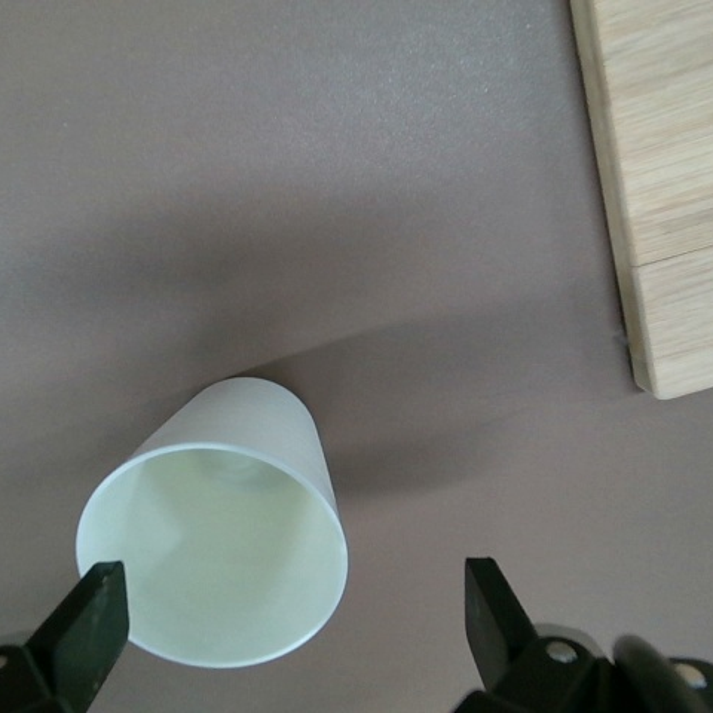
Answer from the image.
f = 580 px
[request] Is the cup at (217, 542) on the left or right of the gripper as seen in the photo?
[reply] left
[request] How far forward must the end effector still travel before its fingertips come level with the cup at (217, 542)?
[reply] 0.049 meters
